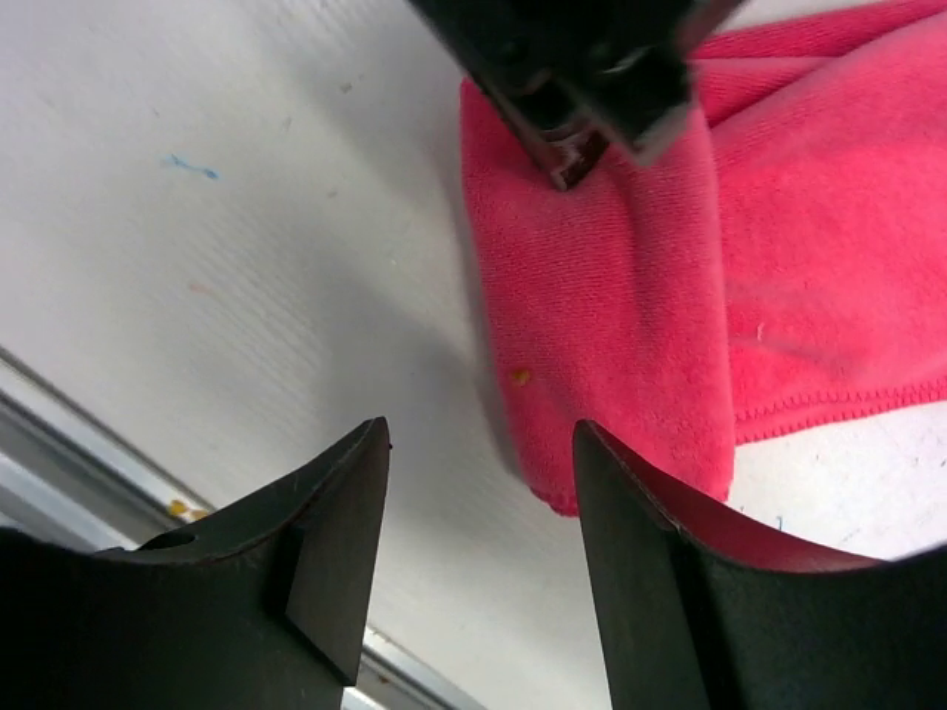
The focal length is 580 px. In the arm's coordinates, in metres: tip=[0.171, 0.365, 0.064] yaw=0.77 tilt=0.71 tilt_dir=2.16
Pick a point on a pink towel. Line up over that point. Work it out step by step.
Pink towel: pixel (734, 292)
Going straight down, the gripper lands at: (456, 386)
Offset right in the picture ≈ 0.093 m
Offset up in the picture ≈ 0.033 m
Picture right, in the arm's axes = (cos(yaw), sin(yaw)) = (cos(0.77), sin(0.77)) = (0.718, 0.696)
Picture up, in the arm's axes = (-sin(yaw), cos(yaw)) = (-0.696, 0.718)
Move = offset right × picture right + offset up × picture up = 0.093 × (0.718, 0.696) + 0.033 × (-0.696, 0.718) = (0.044, 0.088) m
Target = tip + move = (0.171, 0.365) + (0.044, 0.088) = (0.215, 0.453) m
Length of the move = √(0.044² + 0.088²) = 0.098 m
Already lined up (within 0.02 m)? 0.098 ≥ 0.02, so no
